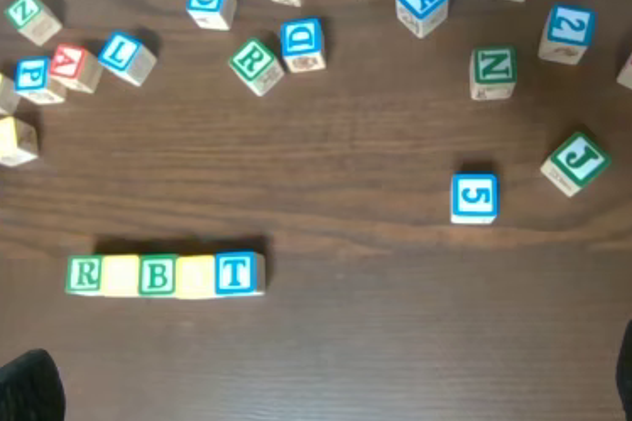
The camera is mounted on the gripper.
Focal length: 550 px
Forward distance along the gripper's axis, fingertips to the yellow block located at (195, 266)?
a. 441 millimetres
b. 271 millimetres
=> b.
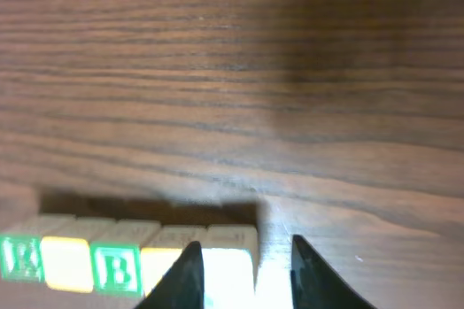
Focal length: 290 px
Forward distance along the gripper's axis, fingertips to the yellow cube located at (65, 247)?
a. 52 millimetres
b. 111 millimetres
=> a.
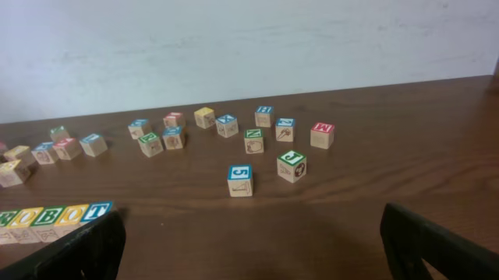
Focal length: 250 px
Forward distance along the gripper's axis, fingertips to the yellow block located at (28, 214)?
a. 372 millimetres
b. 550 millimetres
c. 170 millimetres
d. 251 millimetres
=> c.
